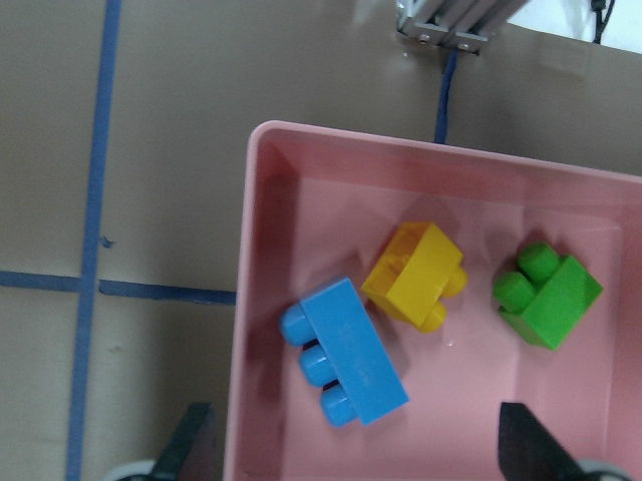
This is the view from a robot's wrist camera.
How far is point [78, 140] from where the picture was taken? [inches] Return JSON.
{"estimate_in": 12.7}
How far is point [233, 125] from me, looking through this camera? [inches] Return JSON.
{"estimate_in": 13.4}
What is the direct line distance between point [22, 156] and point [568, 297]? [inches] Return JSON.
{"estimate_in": 15.8}
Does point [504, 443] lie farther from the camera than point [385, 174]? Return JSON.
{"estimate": false}
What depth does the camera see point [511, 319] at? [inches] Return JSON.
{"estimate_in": 14.1}
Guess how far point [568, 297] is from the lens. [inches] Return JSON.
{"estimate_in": 13.6}
